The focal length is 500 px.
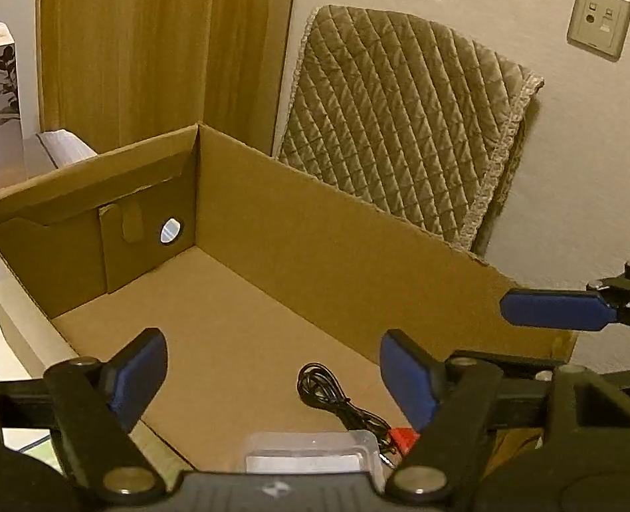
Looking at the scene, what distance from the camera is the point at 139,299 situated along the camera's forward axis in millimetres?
403

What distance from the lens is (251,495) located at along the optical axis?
60 millimetres

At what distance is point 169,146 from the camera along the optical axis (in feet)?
1.246

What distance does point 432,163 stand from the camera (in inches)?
28.70

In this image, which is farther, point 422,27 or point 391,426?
point 422,27

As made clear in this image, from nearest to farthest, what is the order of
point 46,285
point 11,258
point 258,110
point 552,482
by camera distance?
1. point 552,482
2. point 11,258
3. point 46,285
4. point 258,110

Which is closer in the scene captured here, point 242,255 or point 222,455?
point 222,455

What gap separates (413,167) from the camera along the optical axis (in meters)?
0.753

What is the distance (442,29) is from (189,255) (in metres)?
0.497

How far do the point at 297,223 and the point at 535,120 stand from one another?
48.7cm

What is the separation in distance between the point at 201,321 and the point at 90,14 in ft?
1.551

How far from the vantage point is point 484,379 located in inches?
3.83

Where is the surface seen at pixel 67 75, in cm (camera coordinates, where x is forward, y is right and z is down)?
(59.8, -34.4, -24.9)

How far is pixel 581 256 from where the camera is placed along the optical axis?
2.318ft

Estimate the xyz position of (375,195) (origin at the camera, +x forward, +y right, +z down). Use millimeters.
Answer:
(813, 101, -100)

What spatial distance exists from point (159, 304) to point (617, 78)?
646 mm

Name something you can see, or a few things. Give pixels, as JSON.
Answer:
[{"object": "clear-lidded case", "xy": [308, 452]}, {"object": "red packet", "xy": [403, 438]}]

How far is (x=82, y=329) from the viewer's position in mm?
361
